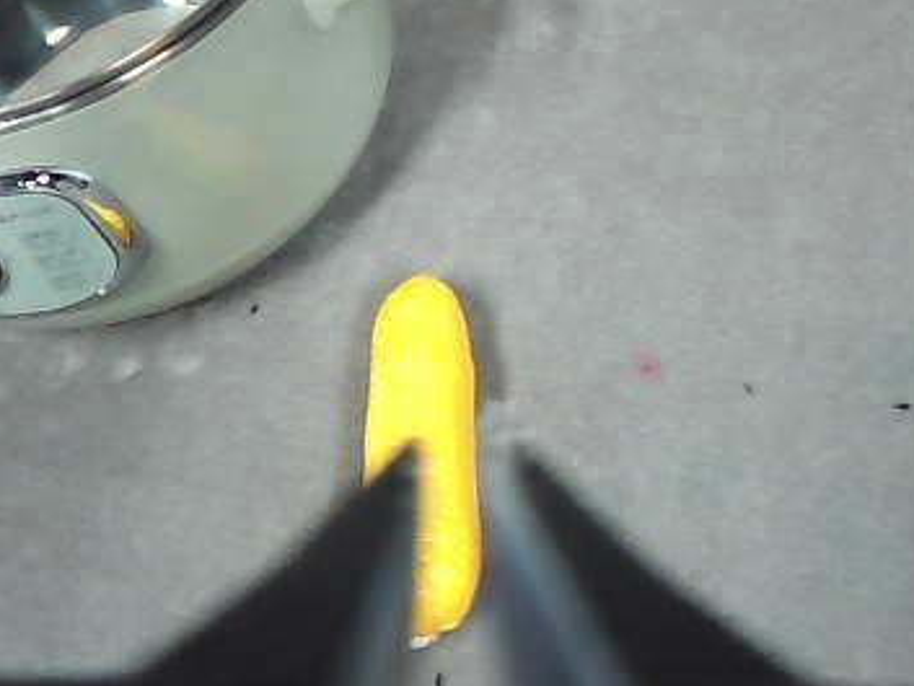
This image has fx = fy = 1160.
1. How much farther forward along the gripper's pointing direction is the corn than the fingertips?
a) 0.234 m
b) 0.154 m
a
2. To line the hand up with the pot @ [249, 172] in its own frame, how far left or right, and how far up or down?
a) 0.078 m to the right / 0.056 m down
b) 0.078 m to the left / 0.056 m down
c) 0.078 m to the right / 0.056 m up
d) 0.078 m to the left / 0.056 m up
b
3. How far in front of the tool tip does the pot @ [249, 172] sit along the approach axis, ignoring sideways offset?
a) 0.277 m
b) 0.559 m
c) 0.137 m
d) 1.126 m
a
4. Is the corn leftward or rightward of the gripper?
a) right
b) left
b
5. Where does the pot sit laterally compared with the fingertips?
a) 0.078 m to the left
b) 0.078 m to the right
a
